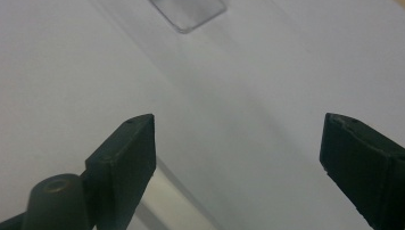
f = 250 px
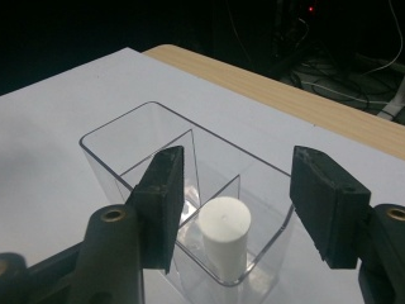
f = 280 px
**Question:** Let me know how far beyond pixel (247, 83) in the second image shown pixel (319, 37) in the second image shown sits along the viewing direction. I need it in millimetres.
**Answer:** 1213

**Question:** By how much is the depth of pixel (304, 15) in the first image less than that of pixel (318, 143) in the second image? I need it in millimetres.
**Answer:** 53

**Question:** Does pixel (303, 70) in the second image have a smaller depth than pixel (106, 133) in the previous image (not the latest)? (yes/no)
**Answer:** No

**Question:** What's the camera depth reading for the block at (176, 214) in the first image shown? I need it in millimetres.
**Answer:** 147

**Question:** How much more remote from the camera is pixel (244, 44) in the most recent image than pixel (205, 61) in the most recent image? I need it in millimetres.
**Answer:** 810

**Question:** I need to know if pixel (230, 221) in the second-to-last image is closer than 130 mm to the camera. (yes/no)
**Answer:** No

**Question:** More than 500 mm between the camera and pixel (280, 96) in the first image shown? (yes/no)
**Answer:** No

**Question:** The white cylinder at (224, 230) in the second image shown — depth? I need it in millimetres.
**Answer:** 131

